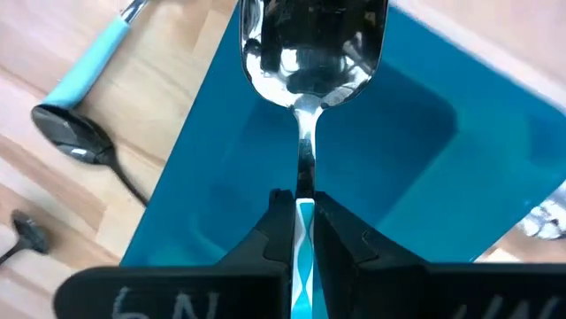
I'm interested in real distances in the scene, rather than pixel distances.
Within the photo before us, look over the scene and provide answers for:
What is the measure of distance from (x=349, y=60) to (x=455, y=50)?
91mm

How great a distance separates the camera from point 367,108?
16.2 cm

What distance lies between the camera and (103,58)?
179 mm

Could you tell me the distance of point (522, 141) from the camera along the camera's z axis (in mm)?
148

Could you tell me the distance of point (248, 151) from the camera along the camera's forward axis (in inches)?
7.24

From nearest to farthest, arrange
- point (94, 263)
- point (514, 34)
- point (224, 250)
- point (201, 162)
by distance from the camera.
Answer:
point (514, 34), point (201, 162), point (224, 250), point (94, 263)

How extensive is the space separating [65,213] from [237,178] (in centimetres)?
15.7

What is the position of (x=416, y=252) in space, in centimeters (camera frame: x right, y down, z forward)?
(8.5, 5.8, 17.9)

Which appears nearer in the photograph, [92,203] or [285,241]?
[285,241]

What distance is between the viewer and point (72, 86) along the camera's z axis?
0.613 feet

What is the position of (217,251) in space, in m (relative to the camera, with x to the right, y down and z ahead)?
(-0.046, 0.067, 0.208)

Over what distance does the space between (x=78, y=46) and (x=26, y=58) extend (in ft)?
0.146

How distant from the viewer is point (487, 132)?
150 mm

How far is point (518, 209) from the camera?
159 millimetres

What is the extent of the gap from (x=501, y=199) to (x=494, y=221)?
0.047 feet

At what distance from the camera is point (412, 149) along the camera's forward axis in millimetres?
162

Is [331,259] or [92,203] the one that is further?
[92,203]

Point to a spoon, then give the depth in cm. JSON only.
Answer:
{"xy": [309, 53], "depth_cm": 8.5}
